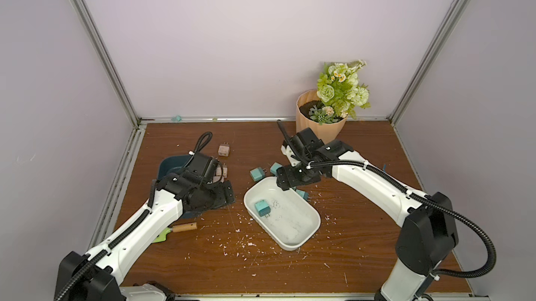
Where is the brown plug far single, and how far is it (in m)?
(223, 149), 1.100 m
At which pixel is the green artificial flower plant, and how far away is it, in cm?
(340, 93), 93.4 cm
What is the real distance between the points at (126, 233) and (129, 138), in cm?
86.5
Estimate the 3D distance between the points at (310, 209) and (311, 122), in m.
0.31
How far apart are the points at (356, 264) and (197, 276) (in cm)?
49.2
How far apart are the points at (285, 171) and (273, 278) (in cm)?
32.5
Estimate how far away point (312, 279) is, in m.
0.81
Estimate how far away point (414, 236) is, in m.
0.46
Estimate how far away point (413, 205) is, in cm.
47.6
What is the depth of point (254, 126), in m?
1.23
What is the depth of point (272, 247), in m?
0.87
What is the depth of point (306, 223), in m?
0.91
